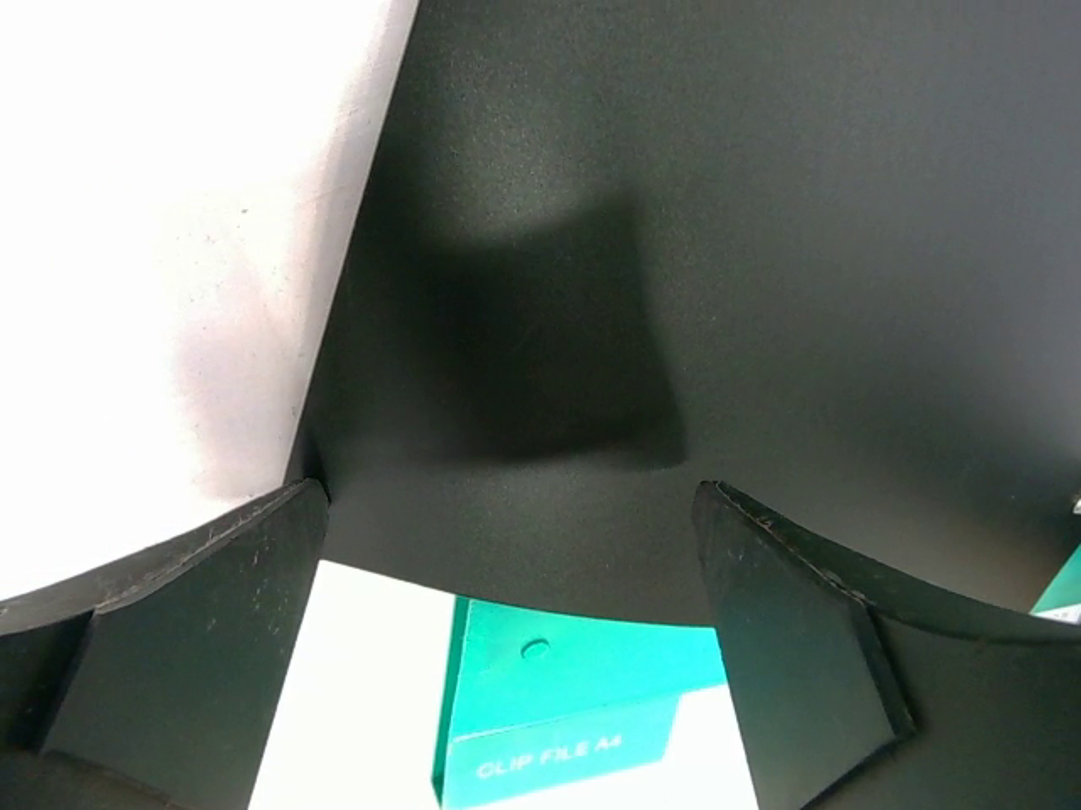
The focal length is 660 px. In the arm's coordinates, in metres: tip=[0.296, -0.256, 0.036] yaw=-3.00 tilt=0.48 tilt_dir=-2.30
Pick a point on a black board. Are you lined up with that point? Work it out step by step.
Black board: pixel (710, 253)
Spot straight below the gripper: (496, 465)
Error right in the image ≈ 0.051 m
Error up in the image ≈ 0.046 m
Image right, in the arm's axes = (cos(yaw), sin(yaw)) = (cos(-3.00), sin(-3.00)) = (-0.990, -0.141)
Image up, in the arm's axes = (-sin(yaw), cos(yaw)) = (0.141, -0.990)
Move = error right × image right + error up × image up = 0.051 × (-0.990, -0.141) + 0.046 × (0.141, -0.990) = (-0.044, -0.053) m
Goal = tip + move = (0.296, -0.256) + (-0.044, -0.053) = (0.252, -0.309) m
Length of the move = √((-0.044)² + (-0.053)²) = 0.069 m
Lined up (within 0.02 m)? 0.069 ≥ 0.02, so no
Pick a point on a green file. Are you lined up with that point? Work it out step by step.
Green file: pixel (575, 692)
Spot straight below the gripper: (496, 465)
Error right in the image ≈ 0.023 m
Error up in the image ≈ -0.095 m
Image right, in the arm's axes = (cos(yaw), sin(yaw)) = (cos(-3.00), sin(-3.00)) = (-0.990, -0.141)
Image up, in the arm's axes = (-sin(yaw), cos(yaw)) = (0.141, -0.990)
Move = error right × image right + error up × image up = 0.023 × (-0.990, -0.141) + (-0.095) × (0.141, -0.990) = (-0.036, 0.091) m
Goal = tip + move = (0.296, -0.256) + (-0.036, 0.091) = (0.260, -0.165) m
Length of the move = √((-0.036)² + 0.091²) = 0.098 m
Lined up (within 0.02 m)? 0.098 ≥ 0.02, so no
